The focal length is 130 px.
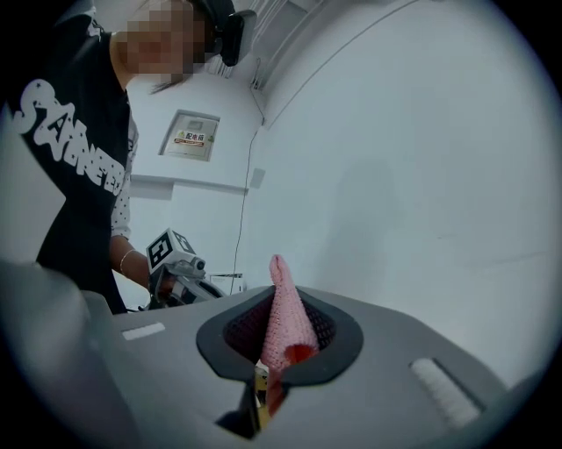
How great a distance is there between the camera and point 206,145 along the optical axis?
1.022 metres

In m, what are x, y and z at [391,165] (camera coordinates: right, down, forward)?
(0.328, -0.172, 0.316)

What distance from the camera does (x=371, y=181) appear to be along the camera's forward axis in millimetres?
378

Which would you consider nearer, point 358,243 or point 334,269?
point 358,243

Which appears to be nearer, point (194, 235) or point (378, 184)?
point (378, 184)

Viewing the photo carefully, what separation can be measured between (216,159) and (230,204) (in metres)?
0.431

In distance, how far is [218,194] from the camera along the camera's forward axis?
108.0 centimetres

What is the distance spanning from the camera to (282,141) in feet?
2.966

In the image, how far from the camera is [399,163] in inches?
11.51

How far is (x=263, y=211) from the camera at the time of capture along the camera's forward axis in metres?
1.040

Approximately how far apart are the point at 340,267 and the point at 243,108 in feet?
5.740

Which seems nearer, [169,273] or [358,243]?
[169,273]

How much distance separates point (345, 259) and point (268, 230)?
61.2 centimetres

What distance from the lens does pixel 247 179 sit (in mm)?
1168

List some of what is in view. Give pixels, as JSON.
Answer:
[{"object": "cloth", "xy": [285, 320]}]

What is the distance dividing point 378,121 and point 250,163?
106.9 cm

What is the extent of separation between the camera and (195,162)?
94.8 centimetres

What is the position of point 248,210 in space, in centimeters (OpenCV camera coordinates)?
(-31.5, -11.3, 121.4)
